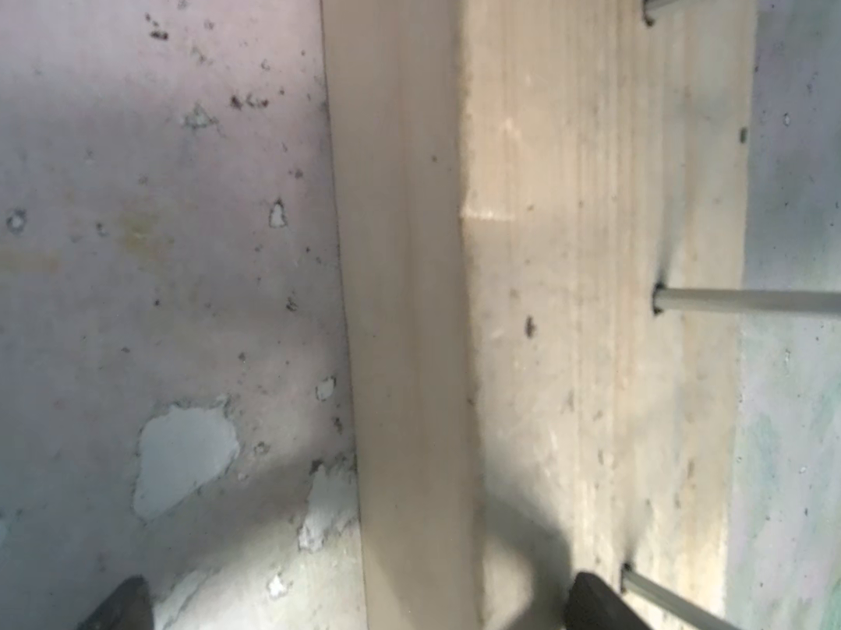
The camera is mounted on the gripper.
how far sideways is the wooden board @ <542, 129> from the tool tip right: 2.9 cm
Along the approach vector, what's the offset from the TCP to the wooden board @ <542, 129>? roughly 2.2 cm
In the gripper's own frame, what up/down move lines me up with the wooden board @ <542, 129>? up: 7.2 cm
